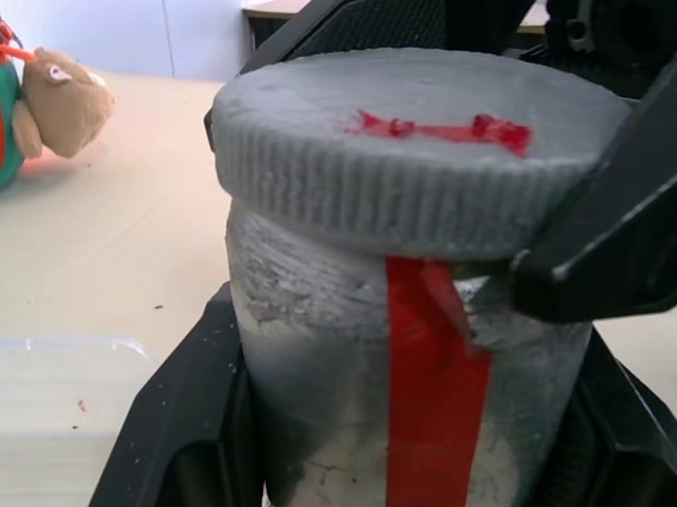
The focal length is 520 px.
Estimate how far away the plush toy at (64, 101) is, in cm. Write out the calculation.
Physical size ~ 7.5 cm
Endpoints: (53, 150), (75, 60)
Apparent size = sqrt((75 - 53)**2 + (150 - 60)**2) = 93 px
Distance from the camera = focal length * physical size / apparent size = 520 * 7.5 / 93 = 41.9 cm
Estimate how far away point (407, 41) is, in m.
0.100
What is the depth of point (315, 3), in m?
0.088
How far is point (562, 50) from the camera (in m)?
0.111
